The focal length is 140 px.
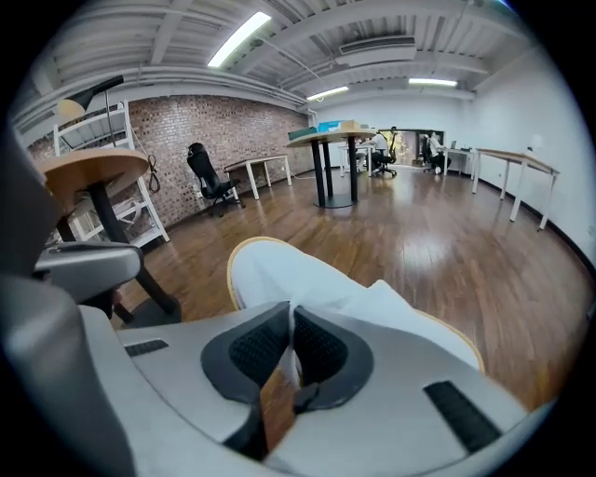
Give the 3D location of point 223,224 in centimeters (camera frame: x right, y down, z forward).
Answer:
(-93.6, -12.4, 172.3)

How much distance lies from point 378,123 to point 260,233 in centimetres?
570.0

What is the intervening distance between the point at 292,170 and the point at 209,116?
3.152 meters

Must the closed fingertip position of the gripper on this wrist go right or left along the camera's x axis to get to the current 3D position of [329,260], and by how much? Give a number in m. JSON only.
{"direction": "right", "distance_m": 0.208}

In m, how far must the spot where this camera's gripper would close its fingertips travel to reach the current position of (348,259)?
0.746

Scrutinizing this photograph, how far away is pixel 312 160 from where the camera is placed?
584.1 centimetres

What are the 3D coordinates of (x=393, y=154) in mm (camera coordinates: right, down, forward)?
(2444, -1964, 2779)

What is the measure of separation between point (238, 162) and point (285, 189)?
3.673ft

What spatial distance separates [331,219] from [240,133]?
328.4cm

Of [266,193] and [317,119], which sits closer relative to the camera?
[266,193]

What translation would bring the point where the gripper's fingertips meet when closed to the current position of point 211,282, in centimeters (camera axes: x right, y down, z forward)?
(-50.9, 25.5, 67.2)

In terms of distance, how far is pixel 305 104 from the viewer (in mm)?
4143

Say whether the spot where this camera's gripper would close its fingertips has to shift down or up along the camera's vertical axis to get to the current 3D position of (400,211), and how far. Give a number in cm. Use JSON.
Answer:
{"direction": "up", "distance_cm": 26.8}

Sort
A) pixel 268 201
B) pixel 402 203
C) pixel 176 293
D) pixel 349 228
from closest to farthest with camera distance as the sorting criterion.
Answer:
pixel 176 293 < pixel 349 228 < pixel 402 203 < pixel 268 201

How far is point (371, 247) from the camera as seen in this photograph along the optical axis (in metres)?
0.830

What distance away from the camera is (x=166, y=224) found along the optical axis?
1.985 meters

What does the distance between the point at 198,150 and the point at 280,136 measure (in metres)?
3.233

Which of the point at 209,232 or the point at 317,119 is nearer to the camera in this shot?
the point at 209,232

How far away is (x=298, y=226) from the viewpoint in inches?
49.98

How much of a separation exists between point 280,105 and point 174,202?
14.360 ft

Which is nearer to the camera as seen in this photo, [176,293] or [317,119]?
[176,293]

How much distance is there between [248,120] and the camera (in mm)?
2961

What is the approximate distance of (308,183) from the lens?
10.408 feet

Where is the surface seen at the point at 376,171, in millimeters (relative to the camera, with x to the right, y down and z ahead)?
(2115, -1590, 3152)

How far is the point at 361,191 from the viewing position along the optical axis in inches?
78.77

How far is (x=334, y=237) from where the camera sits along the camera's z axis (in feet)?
3.308

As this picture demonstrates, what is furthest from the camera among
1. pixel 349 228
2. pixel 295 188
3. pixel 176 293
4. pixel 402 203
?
pixel 295 188
